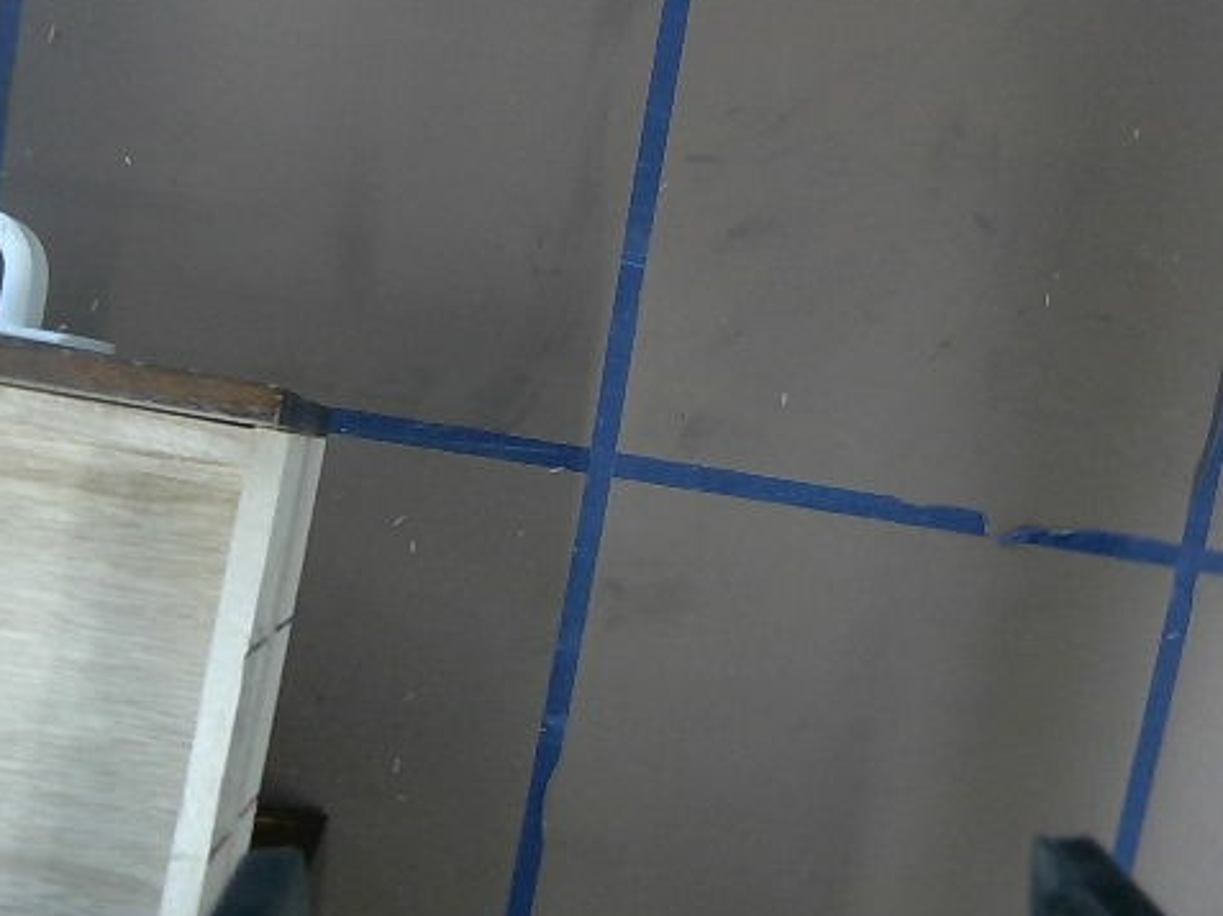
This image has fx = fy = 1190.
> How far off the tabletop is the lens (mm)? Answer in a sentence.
It's 455 mm up.
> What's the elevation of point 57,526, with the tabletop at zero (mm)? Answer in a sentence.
It's 114 mm up.
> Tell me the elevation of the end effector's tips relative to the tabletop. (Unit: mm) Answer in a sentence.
The drop is 301 mm.
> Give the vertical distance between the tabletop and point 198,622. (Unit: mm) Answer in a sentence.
Its height is 116 mm.
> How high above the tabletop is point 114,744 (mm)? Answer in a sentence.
Its height is 120 mm.
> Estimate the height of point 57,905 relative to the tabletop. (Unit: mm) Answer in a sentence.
Its height is 125 mm.
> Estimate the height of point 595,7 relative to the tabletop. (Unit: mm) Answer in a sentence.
Its height is 0 mm.
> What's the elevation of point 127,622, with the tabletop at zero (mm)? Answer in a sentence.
Its height is 117 mm.
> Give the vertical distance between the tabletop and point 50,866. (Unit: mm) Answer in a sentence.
Its height is 124 mm.
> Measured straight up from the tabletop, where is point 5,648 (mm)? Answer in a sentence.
Its height is 118 mm.
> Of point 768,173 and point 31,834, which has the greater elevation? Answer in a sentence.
Point 31,834 is higher.
